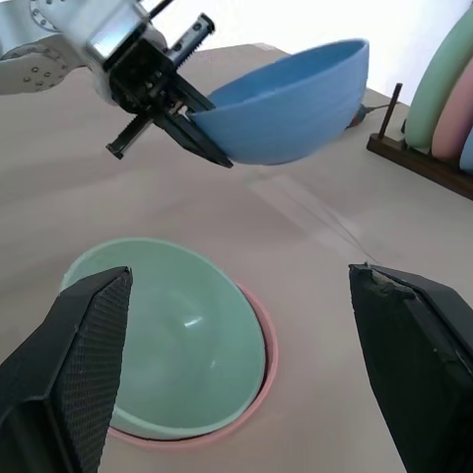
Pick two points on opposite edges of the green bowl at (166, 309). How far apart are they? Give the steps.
Actual size ≈ 13.9 cm
Edges: (141, 238), (213, 442)
Apparent size = √((213 - 141)² + (442 - 238)²) = 216 px
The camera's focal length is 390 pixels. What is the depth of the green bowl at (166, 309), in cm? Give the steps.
Depth = focal length × actual size / apparent size = 390 × 13.9 / 216 = 25.1 cm
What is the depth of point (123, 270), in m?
0.100
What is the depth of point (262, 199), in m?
0.457
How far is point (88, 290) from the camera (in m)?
0.080
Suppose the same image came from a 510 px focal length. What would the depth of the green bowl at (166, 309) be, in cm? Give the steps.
Depth = focal length × actual size / apparent size = 510 × 13.9 / 216 = 32.8 cm
